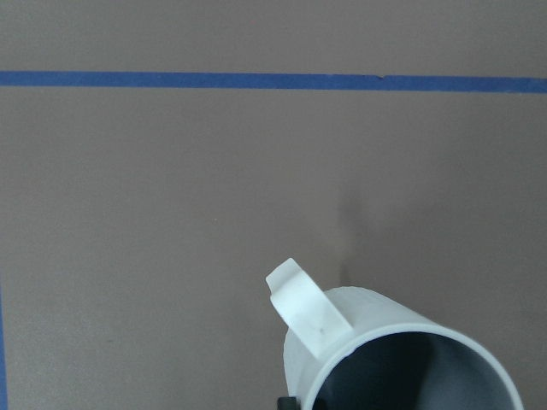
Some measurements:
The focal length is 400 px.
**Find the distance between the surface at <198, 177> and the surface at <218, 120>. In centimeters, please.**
Just about 4.1 centimeters.

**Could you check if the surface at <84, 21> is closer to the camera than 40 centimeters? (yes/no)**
yes

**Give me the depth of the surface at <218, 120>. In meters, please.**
Approximately 0.268 meters.

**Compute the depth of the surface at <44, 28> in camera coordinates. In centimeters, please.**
The surface at <44, 28> sits about 26.4 centimeters away.

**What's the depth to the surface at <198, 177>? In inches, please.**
It's roughly 10.7 inches from the lens.

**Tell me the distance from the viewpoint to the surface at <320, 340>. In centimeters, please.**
Roughly 17.7 centimeters from the viewpoint.

